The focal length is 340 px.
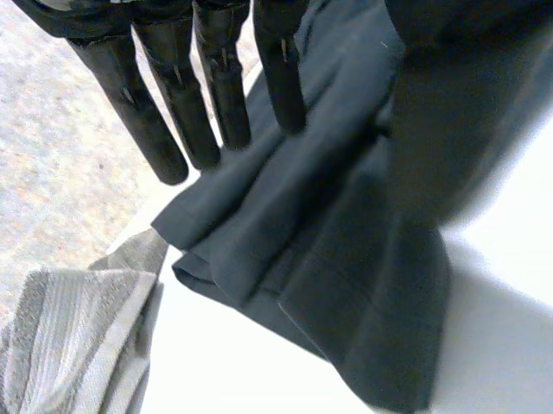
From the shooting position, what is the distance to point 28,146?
531 mm

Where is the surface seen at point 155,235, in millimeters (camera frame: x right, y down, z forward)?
(-146, 30, 407)

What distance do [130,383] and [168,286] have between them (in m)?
0.099

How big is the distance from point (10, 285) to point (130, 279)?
1.333 feet

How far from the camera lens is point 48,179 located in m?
0.556

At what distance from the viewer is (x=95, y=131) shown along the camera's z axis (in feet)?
1.873

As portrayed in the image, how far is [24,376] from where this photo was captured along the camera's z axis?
281mm

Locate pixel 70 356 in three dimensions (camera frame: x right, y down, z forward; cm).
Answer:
(-17.9, 12.8, 29.2)

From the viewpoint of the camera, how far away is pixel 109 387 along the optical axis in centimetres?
24.5

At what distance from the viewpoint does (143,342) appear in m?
0.300

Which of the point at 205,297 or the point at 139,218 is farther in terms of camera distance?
the point at 139,218

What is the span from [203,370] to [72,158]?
47.6 cm

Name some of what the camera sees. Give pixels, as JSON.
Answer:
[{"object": "folded hem", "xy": [328, 260]}]

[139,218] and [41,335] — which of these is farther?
[139,218]

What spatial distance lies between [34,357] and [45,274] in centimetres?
7.0

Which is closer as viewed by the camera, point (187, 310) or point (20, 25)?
point (187, 310)

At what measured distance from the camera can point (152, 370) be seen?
0.274 meters

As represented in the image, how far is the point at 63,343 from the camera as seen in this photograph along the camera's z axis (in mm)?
297
